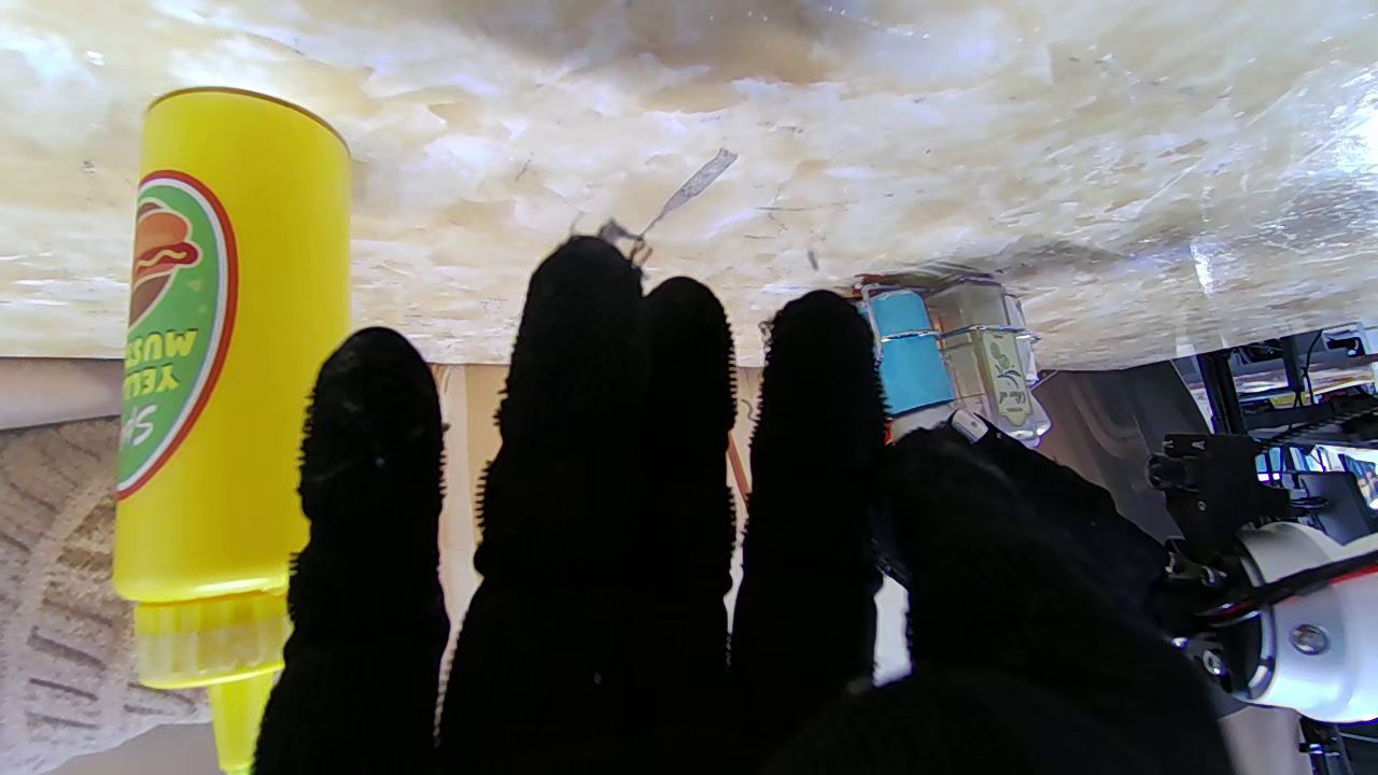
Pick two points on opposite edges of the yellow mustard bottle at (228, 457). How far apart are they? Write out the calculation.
Real span ~ 14.0 cm
Opposite edges: (210, 699), (257, 94)
Span in pixels = sqrt((257 - 210)**2 + (699 - 94)**2) = 607 px
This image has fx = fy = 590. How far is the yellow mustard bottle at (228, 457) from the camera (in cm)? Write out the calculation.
Depth = focal length * real span / span in pixels = 590 * 14.0 / 607 = 13.6 cm
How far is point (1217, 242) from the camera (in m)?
0.334
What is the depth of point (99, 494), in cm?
30.0
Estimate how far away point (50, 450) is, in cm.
29.7
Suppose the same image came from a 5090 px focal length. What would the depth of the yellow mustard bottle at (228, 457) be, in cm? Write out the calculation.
Depth = focal length * real span / span in pixels = 5090 * 14.0 / 607 = 117.4 cm
